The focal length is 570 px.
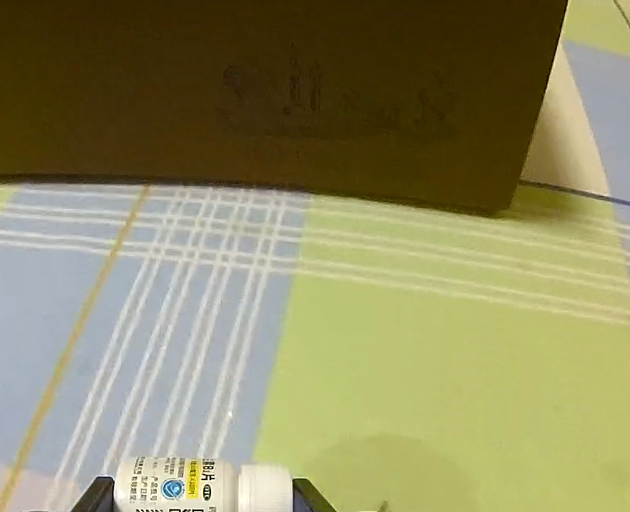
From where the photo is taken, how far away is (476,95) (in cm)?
21.3

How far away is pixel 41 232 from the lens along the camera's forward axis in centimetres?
25.0

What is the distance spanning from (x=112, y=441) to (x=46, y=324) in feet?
0.203

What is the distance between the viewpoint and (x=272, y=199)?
262 millimetres

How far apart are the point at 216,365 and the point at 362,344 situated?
0.178ft

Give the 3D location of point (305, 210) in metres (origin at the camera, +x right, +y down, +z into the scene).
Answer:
(-0.004, -0.020, 0.257)

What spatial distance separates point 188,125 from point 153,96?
0.065 ft

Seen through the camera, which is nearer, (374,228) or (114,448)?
(114,448)

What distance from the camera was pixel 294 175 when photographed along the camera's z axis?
0.255m

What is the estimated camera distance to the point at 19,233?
0.822 feet

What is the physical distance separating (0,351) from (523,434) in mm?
203

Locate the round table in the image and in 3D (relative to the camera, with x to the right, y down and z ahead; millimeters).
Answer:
(436, 360), at (45, 37, 209)

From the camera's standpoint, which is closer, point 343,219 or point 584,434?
point 584,434

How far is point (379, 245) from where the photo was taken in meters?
0.244

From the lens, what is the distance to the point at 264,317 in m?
0.219

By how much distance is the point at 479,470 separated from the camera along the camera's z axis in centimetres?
18.0

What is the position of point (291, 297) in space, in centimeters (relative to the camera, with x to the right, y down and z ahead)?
(-0.9, 1.6, 22.5)

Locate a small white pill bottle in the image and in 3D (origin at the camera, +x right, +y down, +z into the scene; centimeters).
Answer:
(200, 511), at (-2.5, 5.7, 12.0)
